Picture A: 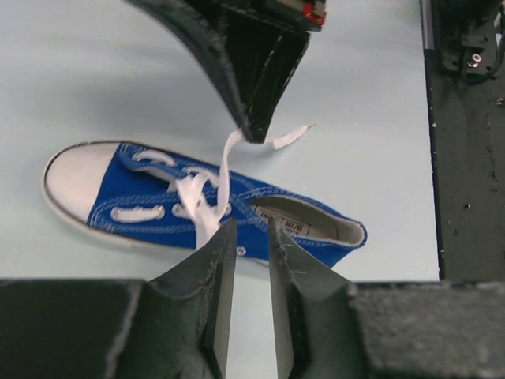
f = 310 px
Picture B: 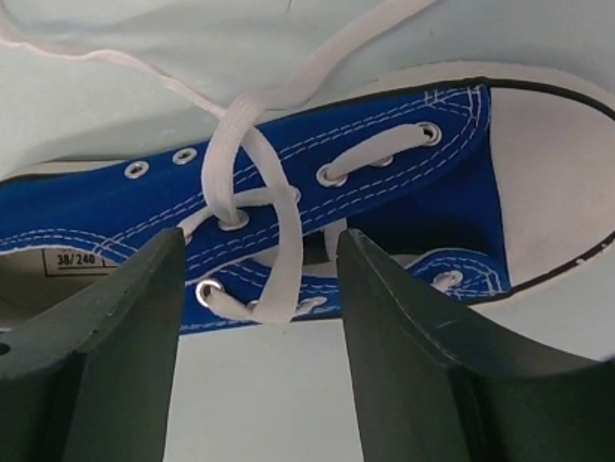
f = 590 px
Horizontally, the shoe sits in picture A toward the left.
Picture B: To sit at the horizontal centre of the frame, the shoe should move left.
